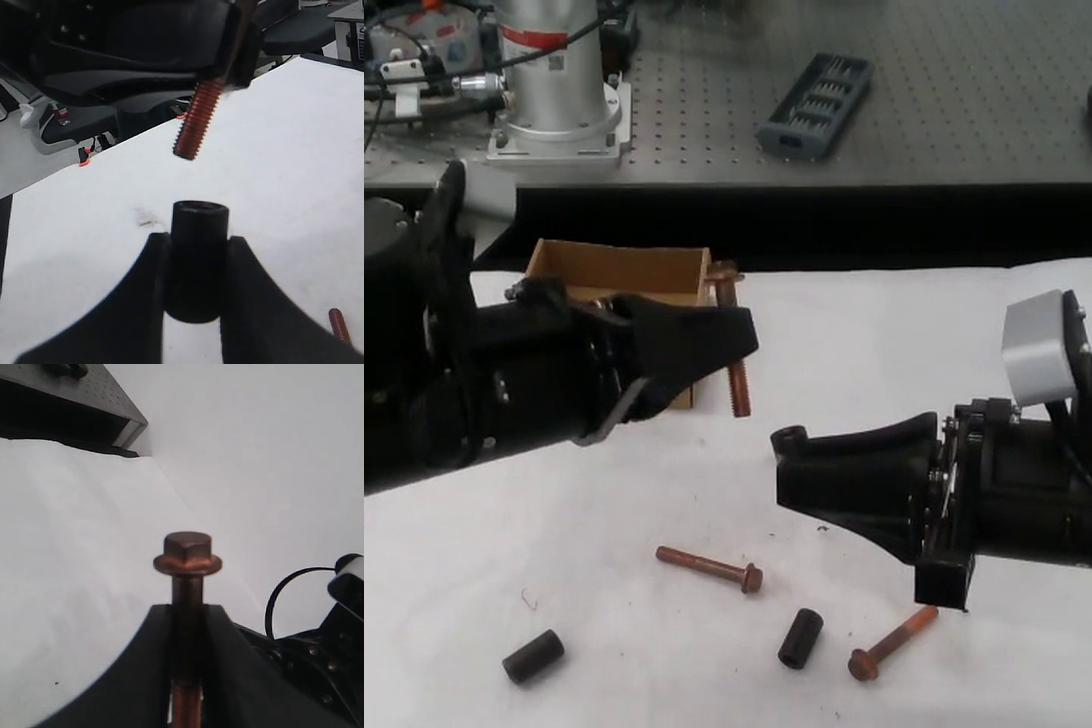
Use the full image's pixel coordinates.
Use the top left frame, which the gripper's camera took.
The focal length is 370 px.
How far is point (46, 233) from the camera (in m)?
0.514
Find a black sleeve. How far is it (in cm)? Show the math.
Location: (198, 227)
Endpoints: (190, 322), (203, 201)
Size in pixels = √((203 − 190)² + (322 − 201)²) = 122 px
True size ≈ 3.4 cm
Depth = focal length × true size ÷ size in pixels = 370 × 3.4 ÷ 122 = 10.3 cm
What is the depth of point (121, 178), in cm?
56.9
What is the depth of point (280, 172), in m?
0.443
